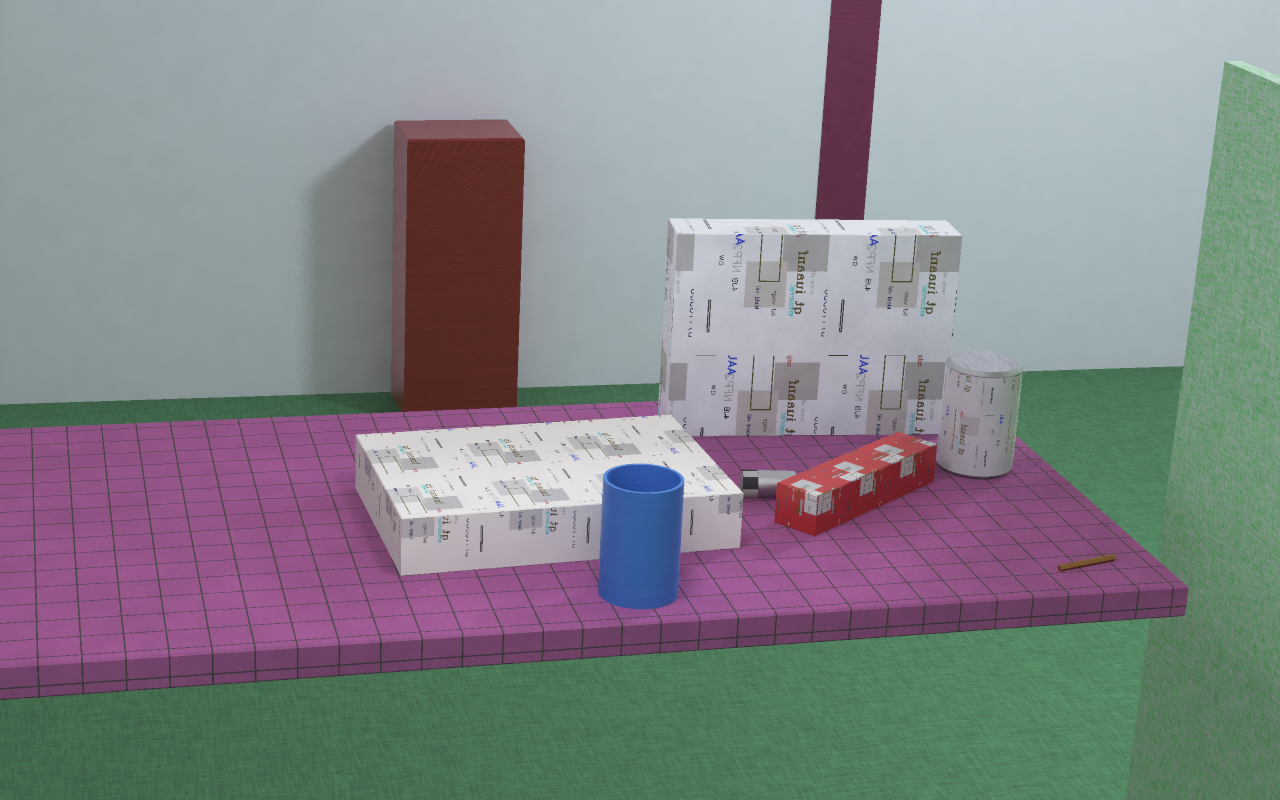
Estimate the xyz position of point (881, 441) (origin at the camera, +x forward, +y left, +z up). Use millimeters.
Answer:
(2189, -230, -40)

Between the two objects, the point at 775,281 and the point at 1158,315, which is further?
the point at 1158,315

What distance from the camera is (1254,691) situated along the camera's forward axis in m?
2.423

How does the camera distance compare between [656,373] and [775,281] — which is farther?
[656,373]

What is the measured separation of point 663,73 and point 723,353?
90.00 inches

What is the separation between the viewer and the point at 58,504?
2.051 metres

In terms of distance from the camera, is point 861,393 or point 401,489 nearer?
point 401,489

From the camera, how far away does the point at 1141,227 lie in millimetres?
4826

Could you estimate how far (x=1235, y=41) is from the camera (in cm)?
473.0

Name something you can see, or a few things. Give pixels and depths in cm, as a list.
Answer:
- box [854,483]: 209.2 cm
- mug [640,536]: 187.8 cm

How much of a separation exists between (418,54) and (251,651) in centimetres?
269.4

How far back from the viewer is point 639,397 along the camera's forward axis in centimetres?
460.6

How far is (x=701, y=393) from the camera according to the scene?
2.276m

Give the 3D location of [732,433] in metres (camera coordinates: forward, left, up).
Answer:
(2.296, -0.093, -0.034)

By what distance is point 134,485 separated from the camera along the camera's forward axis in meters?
2.101

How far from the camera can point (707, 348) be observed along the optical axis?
226.1 cm

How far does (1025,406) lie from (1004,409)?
8.236 feet

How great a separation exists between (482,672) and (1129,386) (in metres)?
1.932
